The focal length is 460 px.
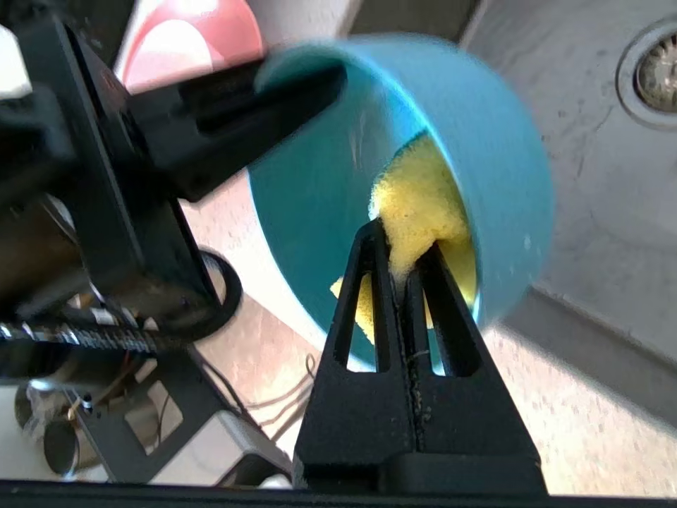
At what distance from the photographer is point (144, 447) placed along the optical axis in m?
0.507

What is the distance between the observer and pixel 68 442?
160.3 cm

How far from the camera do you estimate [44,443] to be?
165.4cm

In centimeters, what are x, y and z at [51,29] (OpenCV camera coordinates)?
(-10.0, -7.8, 15.9)

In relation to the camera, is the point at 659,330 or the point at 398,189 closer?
the point at 398,189

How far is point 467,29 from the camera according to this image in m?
0.546

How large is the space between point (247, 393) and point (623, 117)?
1.420 meters

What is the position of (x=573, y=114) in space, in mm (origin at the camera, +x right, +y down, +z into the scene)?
(271, -160, 512)

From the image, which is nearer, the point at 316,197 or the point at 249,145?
the point at 249,145

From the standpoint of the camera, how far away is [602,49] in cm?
50.0

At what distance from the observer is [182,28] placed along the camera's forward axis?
1.507ft

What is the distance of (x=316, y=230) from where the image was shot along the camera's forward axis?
0.747 ft

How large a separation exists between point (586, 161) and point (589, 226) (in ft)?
0.243

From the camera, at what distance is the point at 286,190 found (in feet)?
0.717

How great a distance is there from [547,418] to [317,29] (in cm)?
37.3

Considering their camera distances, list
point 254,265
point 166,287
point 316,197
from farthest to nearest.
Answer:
point 254,265 > point 316,197 > point 166,287

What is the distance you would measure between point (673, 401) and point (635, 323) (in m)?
0.084
